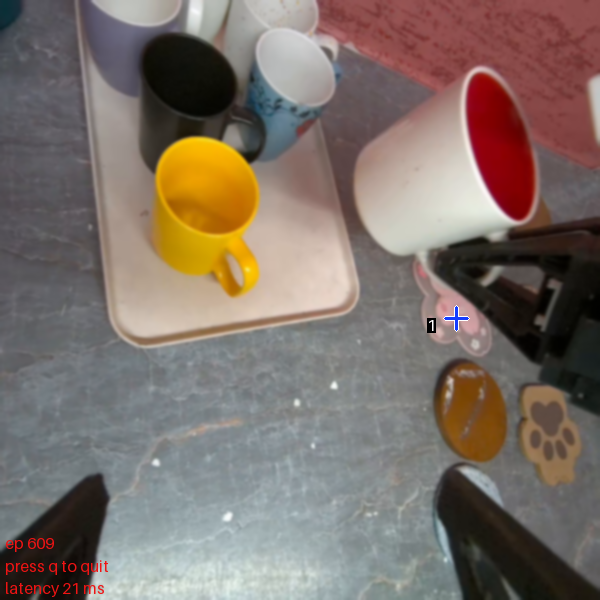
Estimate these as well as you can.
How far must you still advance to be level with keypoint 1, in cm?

33.7 cm.

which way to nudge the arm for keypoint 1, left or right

Right.

